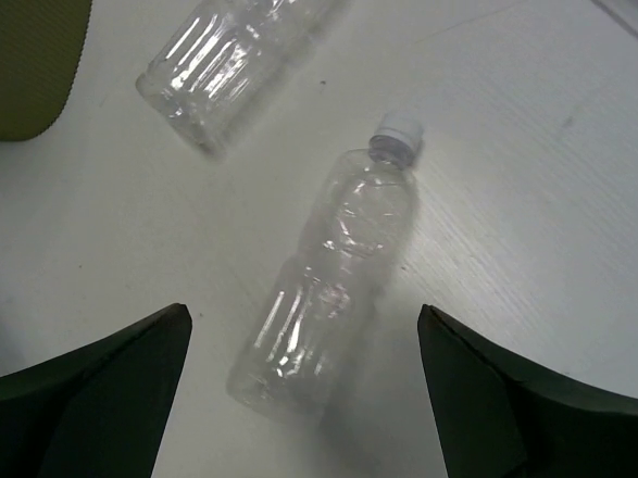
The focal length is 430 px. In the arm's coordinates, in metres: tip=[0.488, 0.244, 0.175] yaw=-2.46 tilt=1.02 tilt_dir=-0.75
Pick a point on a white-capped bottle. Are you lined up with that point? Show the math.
White-capped bottle: at (315, 314)
Spot straight below the gripper: (362, 315)
Gap right in the image ≈ -0.034 m
Gap up in the image ≈ 0.001 m
Image right, in the arm's axes = (cos(yaw), sin(yaw)) = (cos(-2.46), sin(-2.46)) = (-0.777, -0.630)
Image up, in the arm's axes = (-sin(yaw), cos(yaw)) = (0.630, -0.777)
Move = gap right · image right + gap up · image up = -0.034 · (-0.777, -0.630) + 0.001 · (0.630, -0.777) = (0.027, 0.021) m
New position = tip + move = (0.488, 0.244) + (0.027, 0.021) = (0.515, 0.265) m
Distance to move = √(0.027² + 0.021²) = 0.034 m
Lined up (within 0.02 m)? 0.034 ≥ 0.02, so no
